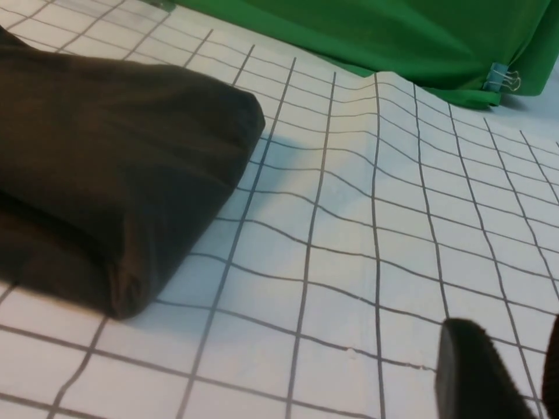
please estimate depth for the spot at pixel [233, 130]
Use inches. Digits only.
14.7
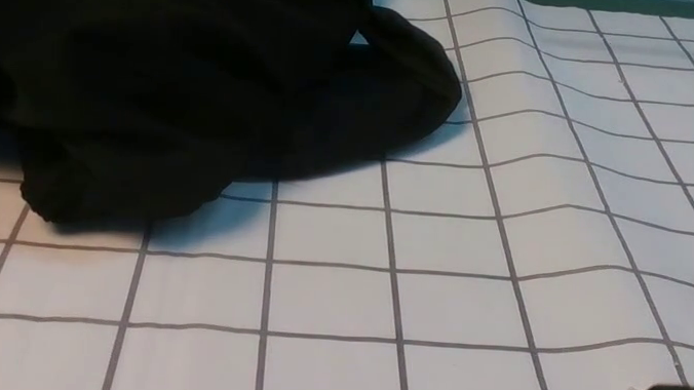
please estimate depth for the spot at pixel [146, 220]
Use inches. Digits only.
14.0
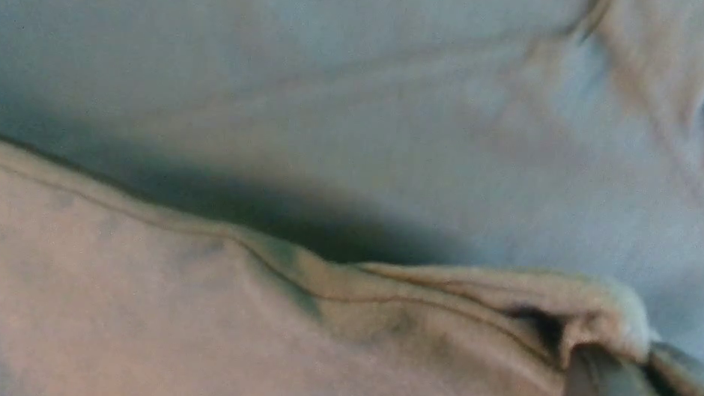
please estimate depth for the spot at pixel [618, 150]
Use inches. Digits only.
7.7
